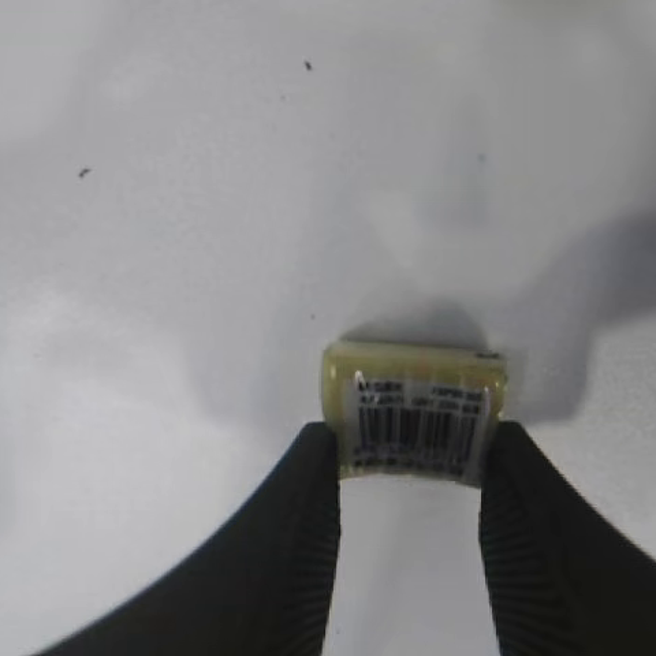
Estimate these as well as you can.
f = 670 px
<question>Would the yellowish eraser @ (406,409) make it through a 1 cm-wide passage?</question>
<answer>no</answer>
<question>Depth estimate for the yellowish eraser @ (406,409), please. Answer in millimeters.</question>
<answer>I'd estimate 112 mm.</answer>
